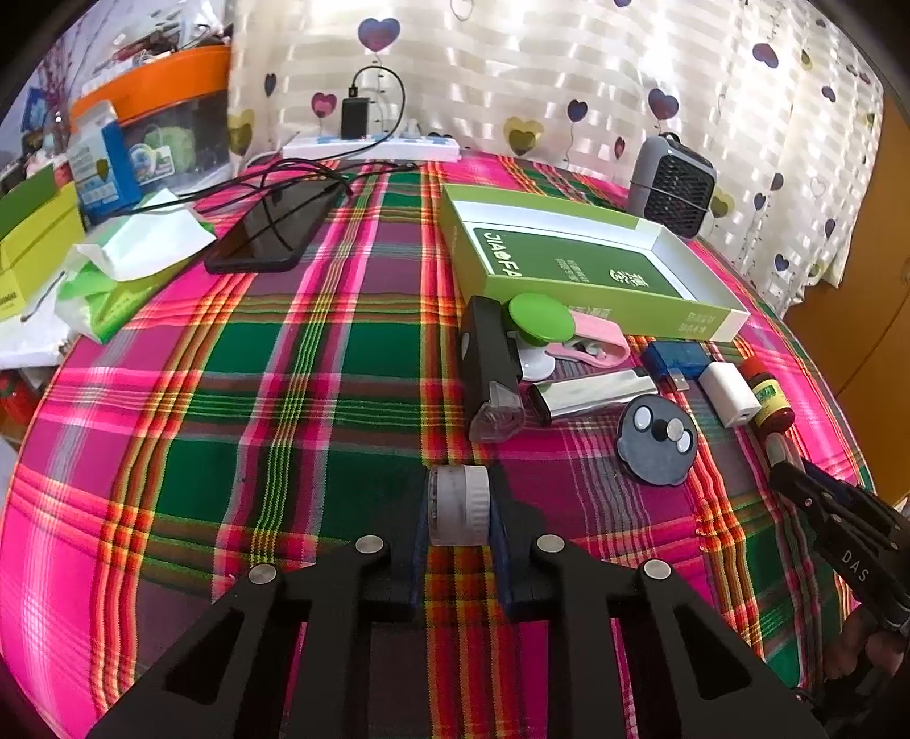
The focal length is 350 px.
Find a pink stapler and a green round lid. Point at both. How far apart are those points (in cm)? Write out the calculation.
Pink stapler: at (598, 342), depth ≈ 17.5 cm
Green round lid: at (538, 316), depth ≈ 15.6 cm
Gap in the image plane ≈ 3.9 cm
Depth gap = 17.5 - 15.6 = 1.9 cm
Distance = sqrt(gap in the image plane^2 + depth gap^2) = sqrt(3.9^2 + 1.9^2) = 4.3 cm
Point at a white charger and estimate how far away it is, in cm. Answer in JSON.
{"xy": [728, 391], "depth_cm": 16.7}
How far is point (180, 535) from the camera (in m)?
0.093
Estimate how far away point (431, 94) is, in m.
0.411
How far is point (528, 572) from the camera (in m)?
0.068
